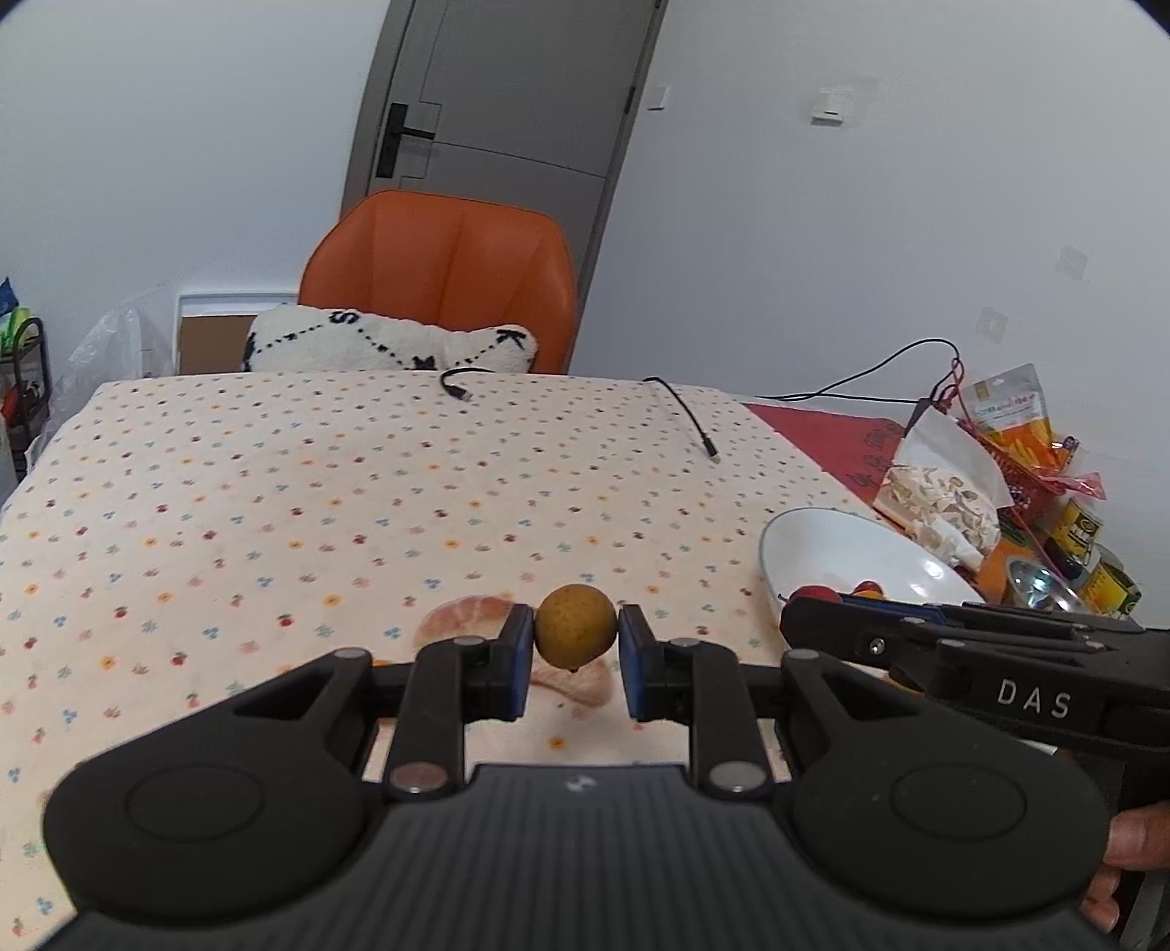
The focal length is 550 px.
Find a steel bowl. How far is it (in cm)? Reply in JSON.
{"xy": [1033, 586], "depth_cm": 36.2}
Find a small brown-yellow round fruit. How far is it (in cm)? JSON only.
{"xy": [575, 619], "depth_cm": 14.5}
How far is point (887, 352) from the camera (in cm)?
91.0
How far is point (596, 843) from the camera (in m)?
0.049
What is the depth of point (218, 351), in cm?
126.1
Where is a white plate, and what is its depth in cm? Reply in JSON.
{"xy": [806, 546], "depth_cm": 34.6}
